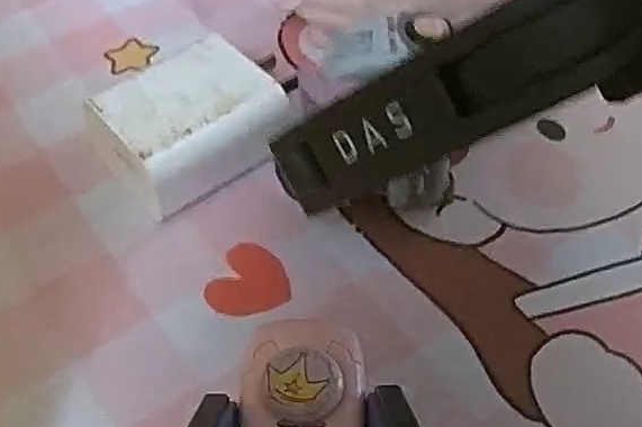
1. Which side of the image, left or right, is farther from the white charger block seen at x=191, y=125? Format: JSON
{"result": "right"}
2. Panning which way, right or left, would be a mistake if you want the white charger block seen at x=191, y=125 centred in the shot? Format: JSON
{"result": "right"}
